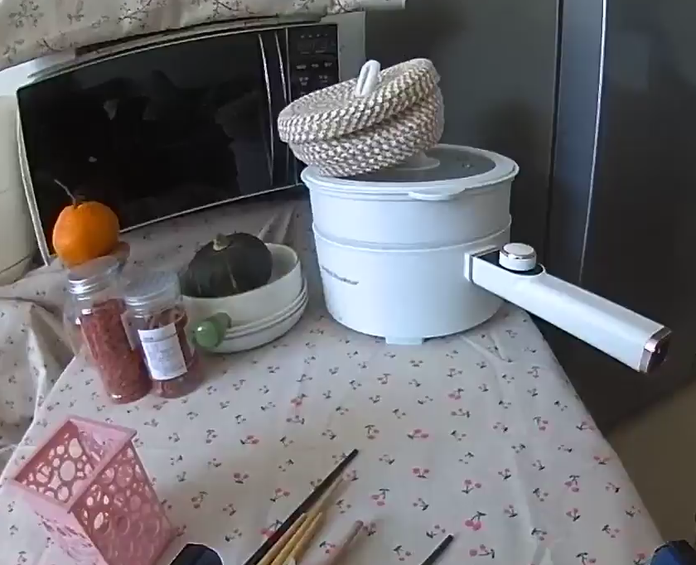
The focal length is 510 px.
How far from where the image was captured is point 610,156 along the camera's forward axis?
0.541 metres

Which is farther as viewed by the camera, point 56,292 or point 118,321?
point 56,292

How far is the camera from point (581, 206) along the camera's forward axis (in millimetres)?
568

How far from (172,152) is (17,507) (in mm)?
472

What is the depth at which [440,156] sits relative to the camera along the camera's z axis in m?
0.584

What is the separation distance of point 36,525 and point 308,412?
283 mm

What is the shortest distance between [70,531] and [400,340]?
1.252 ft

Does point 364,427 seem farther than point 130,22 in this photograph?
No

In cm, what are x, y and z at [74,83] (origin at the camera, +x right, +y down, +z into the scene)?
(-35.7, -27.4, 56.1)

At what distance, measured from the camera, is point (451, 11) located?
0.704 m

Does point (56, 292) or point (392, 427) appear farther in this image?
point (56, 292)

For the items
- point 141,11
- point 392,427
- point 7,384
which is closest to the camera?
point 392,427

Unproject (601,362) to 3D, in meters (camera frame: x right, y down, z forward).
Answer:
(0.381, 0.110, 0.696)

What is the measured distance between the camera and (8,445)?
649 millimetres

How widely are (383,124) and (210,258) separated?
9.41 inches

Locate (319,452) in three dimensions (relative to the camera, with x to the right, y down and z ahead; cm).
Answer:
(-2.6, 14.1, 41.2)

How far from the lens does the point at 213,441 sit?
43.9 cm

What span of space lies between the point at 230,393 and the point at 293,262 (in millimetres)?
174

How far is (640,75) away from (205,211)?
611 mm

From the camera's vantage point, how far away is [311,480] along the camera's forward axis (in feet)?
1.261

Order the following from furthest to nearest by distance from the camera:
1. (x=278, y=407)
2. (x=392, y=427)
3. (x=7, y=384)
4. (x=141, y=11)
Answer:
1. (x=7, y=384)
2. (x=141, y=11)
3. (x=278, y=407)
4. (x=392, y=427)

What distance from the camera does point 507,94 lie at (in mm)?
643

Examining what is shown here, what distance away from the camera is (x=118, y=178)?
638mm
